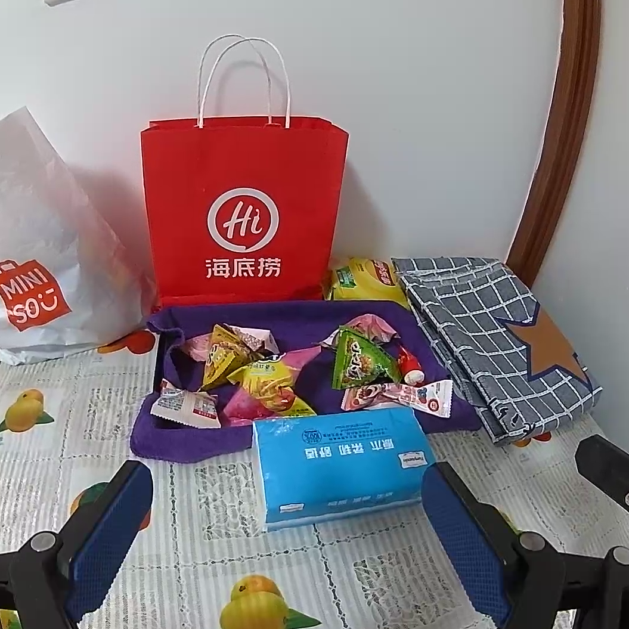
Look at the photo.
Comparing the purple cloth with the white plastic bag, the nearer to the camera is the white plastic bag.
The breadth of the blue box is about 8.9 cm.
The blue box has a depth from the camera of 28.5 cm.
